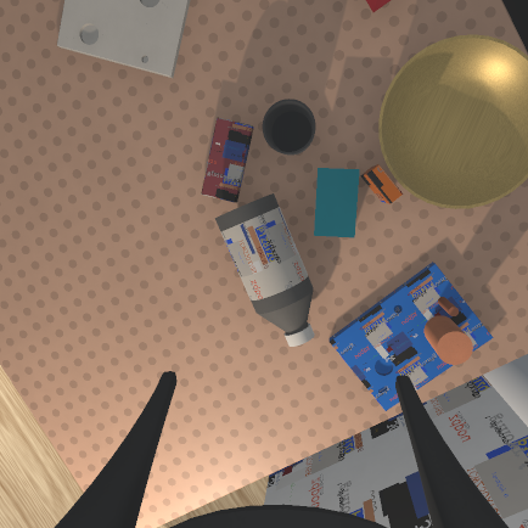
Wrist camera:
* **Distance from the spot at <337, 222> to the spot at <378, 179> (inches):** 2.5
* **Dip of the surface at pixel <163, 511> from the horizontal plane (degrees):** 0
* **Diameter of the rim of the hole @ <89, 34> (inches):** 0.8
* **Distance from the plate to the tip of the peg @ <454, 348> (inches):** 2.2
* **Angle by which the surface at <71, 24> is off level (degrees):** 0
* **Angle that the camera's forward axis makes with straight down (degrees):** 12
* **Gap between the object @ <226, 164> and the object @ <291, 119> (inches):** 0.7
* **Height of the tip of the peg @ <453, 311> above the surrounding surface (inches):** 1.7
